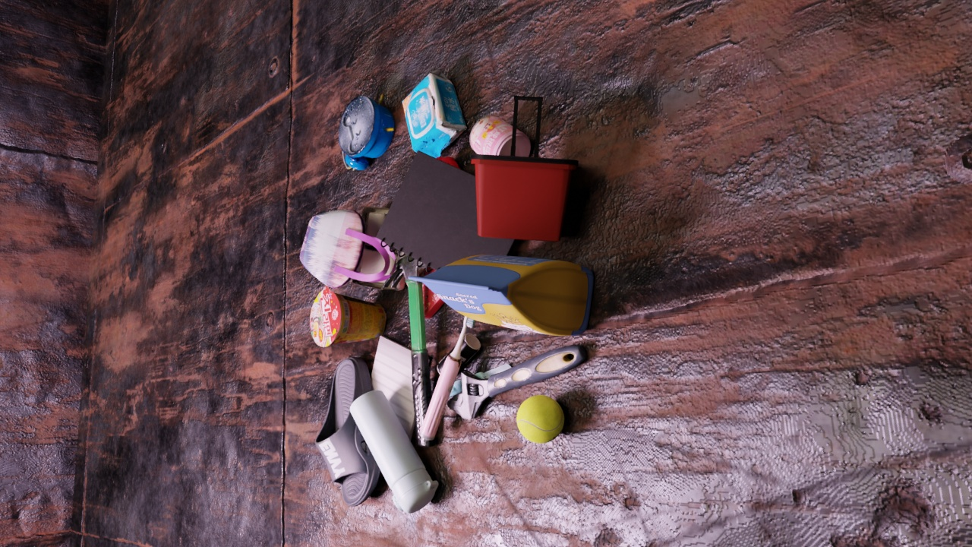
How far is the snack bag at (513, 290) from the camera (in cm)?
93.8
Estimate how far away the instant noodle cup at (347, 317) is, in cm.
126.4
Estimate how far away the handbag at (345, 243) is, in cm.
120.2
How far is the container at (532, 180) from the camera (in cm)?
96.8
